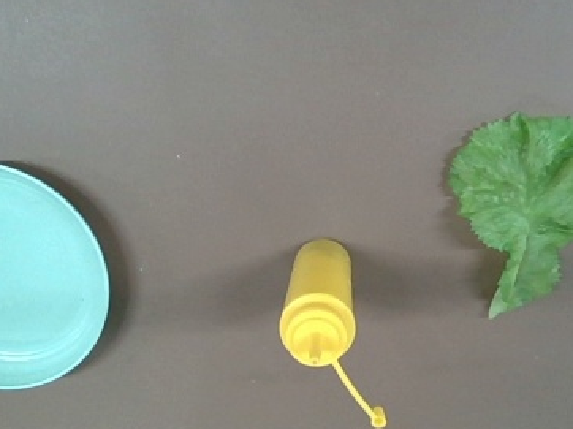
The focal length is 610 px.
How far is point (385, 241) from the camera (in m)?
0.506
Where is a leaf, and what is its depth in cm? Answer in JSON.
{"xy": [524, 174], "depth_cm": 48.1}
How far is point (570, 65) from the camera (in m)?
0.464
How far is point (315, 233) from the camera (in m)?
0.505
